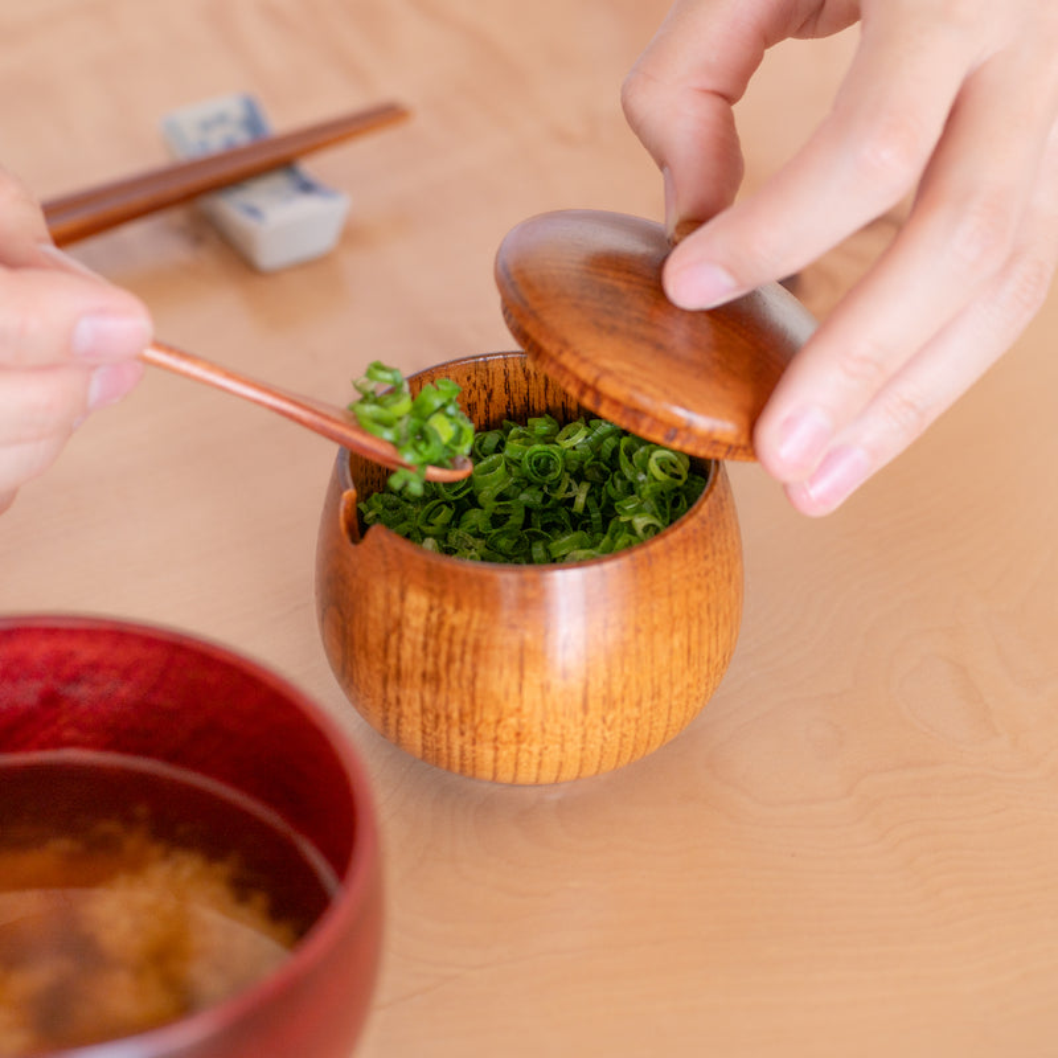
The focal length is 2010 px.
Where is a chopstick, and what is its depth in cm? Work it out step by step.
Pixel: (200, 175)
Opposite edges: (49, 225), (409, 111)
Span in the image = sqrt((409 - 49)**2 + (225 - 111)**2) = 378 px
Real span ~ 9.4 cm
Distance = focal length * real span / span in the image = 2010 * 9.4 / 378 = 50.0 cm
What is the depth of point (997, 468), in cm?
43.0
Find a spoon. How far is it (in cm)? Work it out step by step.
Pixel: (294, 410)
Opposite edges: (146, 349), (463, 476)
Span in the image = sqrt((463 - 146)**2 + (476 - 349)**2) = 341 px
Real span ~ 5.6 cm
Distance = focal length * real span / span in the image = 2010 * 5.6 / 341 = 33.0 cm
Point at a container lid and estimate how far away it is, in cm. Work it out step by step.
Pixel: (644, 332)
Opposite edges: (499, 250), (763, 401)
Span in the image = sqrt((763 - 499)**2 + (401 - 250)**2) = 304 px
Real span ~ 4.9 cm
Distance = focal length * real span / span in the image = 2010 * 4.9 / 304 = 32.4 cm
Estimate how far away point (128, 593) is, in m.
0.396
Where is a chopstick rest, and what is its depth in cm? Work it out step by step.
Pixel: (258, 201)
Opposite edges: (185, 106), (318, 257)
Span in the image = sqrt((318 - 185)**2 + (257 - 106)**2) = 201 px
Real span ~ 5.0 cm
Distance = focal length * real span / span in the image = 2010 * 5.0 / 201 = 50.0 cm
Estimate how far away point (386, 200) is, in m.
0.530
